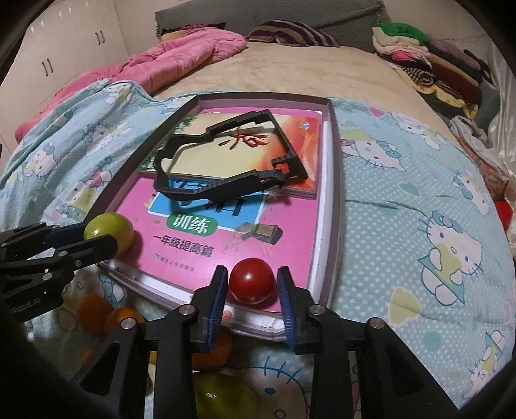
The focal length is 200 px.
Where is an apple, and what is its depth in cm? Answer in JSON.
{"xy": [108, 230], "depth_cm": 13.2}
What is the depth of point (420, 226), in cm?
14.1
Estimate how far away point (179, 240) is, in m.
0.16
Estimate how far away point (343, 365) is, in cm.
4.4
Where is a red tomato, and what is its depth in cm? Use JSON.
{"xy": [252, 279], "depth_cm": 10.6}
